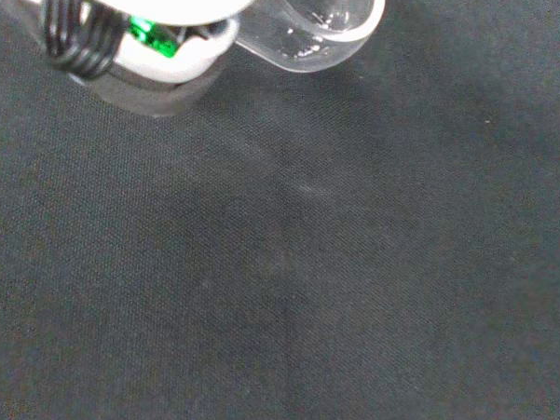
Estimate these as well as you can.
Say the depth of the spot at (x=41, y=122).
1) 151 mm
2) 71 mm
1) 151 mm
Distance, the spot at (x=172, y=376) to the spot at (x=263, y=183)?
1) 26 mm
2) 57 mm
2) 57 mm
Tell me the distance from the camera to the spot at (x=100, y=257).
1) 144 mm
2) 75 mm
1) 144 mm
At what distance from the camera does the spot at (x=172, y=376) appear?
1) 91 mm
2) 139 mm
2) 139 mm
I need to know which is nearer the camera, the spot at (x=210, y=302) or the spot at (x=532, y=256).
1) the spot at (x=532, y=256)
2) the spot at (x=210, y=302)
2) the spot at (x=210, y=302)
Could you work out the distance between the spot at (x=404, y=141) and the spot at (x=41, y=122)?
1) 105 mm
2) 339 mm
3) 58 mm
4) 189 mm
1) 105 mm
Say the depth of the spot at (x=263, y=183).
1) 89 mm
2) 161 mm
2) 161 mm
